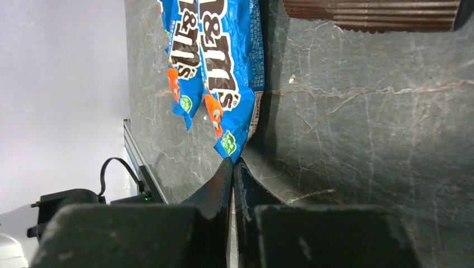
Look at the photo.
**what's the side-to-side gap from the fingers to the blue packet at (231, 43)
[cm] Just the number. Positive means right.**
-0.1

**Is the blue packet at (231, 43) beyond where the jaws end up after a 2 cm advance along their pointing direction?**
Yep

